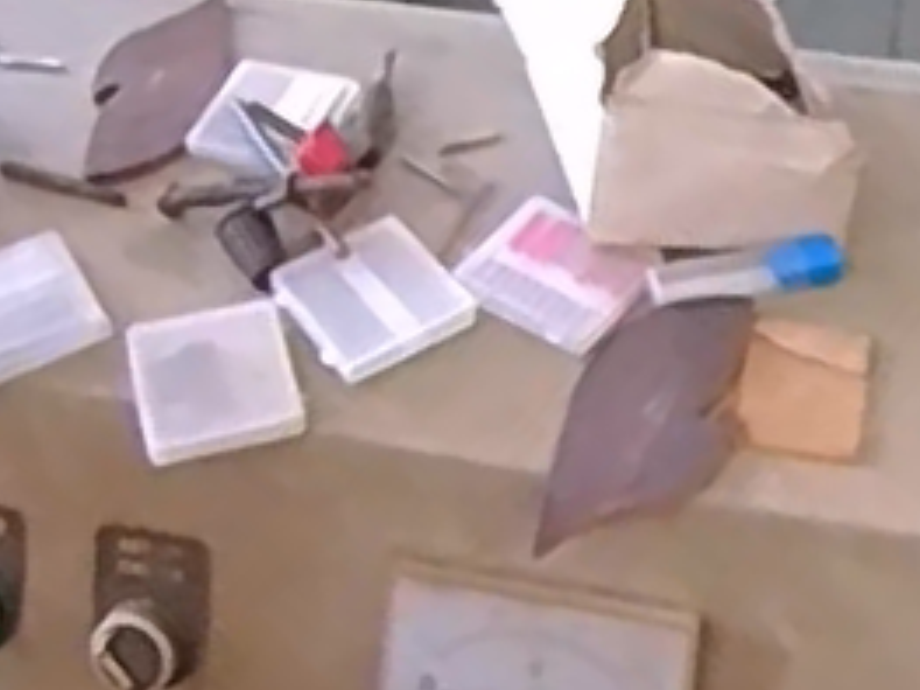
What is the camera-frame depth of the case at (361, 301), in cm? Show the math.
Edges: (300, 335), (439, 261)
Real size across the view ≈ 5.4 cm
Apparent size = √((439 - 300)² + (335 - 261)²) = 157 px
Focal length ≈ 1960 px
Depth = focal length · real size / apparent size = 1960 · 5.4 / 157 = 67.4 cm
